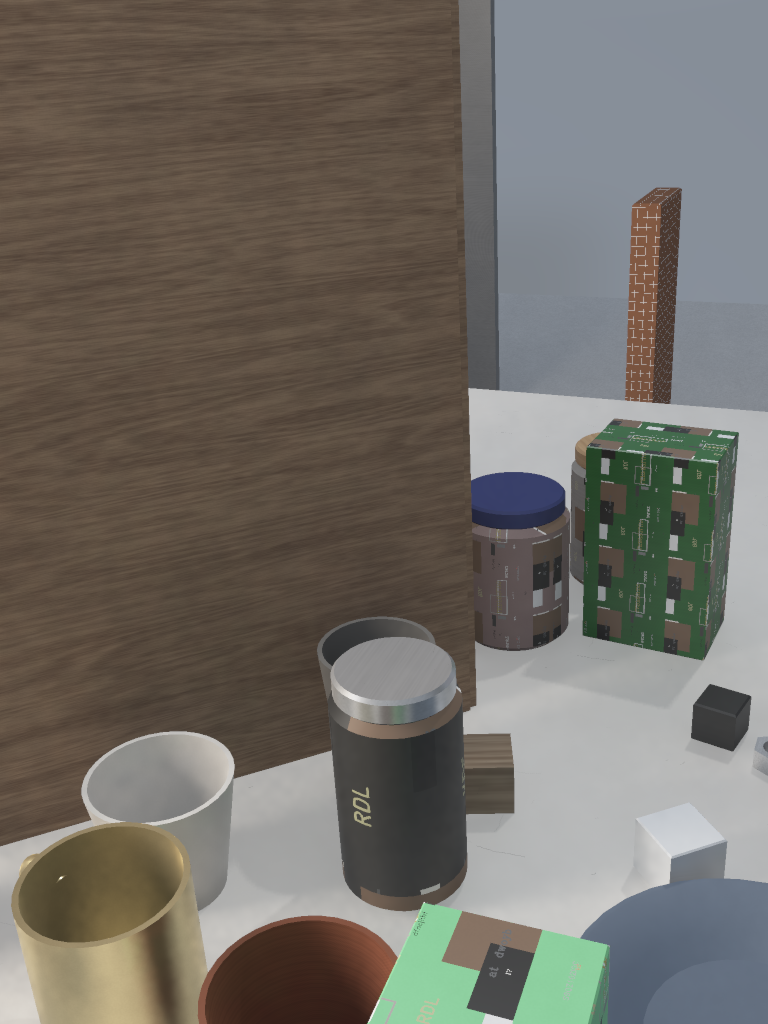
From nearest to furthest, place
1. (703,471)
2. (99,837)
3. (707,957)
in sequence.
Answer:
(99,837)
(707,957)
(703,471)

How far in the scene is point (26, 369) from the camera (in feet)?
1.913

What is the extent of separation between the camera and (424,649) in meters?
0.597

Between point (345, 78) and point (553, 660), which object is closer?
point (345, 78)

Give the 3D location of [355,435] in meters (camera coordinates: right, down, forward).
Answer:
(-0.018, -0.047, 0.672)

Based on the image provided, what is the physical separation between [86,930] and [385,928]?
16.2 cm

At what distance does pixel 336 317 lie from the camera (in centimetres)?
63.9

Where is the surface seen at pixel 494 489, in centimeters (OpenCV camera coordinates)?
(8.6, -1.7, 84.7)

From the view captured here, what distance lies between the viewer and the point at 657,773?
2.329 ft

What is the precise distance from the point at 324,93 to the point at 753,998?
1.692 feet

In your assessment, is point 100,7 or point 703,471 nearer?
point 100,7

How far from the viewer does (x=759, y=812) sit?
67.0 centimetres

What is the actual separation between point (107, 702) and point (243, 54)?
382 millimetres

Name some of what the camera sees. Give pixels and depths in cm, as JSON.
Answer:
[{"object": "cup", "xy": [169, 791], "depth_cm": 65.7}, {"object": "cube", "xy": [489, 773], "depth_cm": 67.0}]

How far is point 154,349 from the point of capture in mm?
605

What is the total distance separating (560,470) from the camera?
1.189 m

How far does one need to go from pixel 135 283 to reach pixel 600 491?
1.268 ft

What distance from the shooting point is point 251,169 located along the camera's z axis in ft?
1.937
